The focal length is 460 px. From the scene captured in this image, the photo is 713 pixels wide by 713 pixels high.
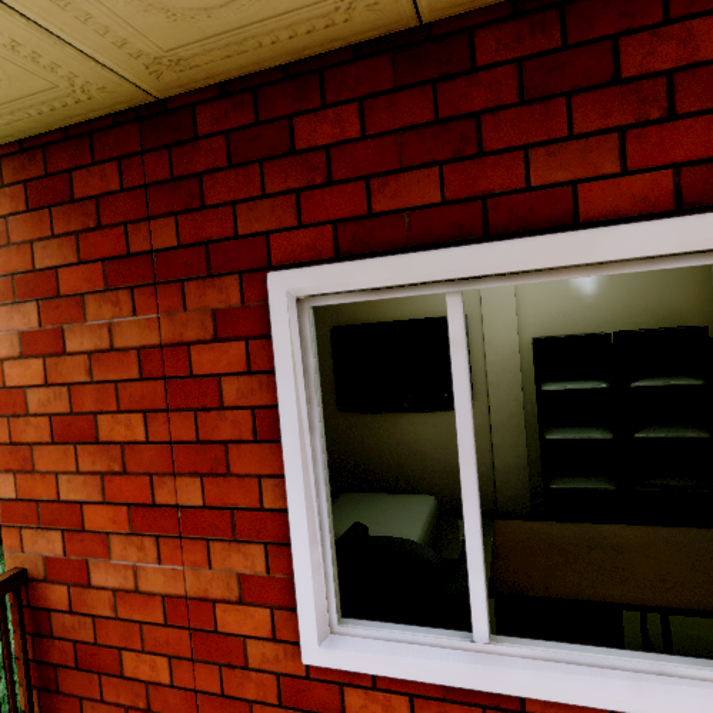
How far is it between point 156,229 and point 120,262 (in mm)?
213

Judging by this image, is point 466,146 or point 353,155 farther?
point 353,155

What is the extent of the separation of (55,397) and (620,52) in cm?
240

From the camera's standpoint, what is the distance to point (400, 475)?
15.0 ft

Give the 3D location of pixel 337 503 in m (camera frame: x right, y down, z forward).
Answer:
(-0.16, 1.28, 4.04)

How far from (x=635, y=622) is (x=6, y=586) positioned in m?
3.31

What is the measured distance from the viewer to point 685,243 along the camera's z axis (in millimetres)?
1193

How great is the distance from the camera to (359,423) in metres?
4.67

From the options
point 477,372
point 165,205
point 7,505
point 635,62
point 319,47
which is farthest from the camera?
point 477,372

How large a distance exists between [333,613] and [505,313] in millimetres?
3116

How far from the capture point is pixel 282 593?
67.5 inches

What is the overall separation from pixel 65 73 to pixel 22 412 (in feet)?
4.60

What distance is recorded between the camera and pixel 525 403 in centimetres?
413

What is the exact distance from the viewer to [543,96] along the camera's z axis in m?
1.30

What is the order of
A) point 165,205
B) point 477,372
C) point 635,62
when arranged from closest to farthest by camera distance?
point 635,62 → point 165,205 → point 477,372

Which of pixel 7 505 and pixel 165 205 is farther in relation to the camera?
pixel 7 505

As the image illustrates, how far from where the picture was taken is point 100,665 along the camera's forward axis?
2036mm

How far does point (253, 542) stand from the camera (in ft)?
5.70

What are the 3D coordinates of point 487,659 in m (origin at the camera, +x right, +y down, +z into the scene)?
(0.42, 0.97, 1.48)

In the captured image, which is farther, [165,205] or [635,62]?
[165,205]

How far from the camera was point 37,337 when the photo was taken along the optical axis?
6.59ft

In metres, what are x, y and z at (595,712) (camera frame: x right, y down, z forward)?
(0.72, 1.07, 1.39)

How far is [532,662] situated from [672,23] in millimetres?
1891
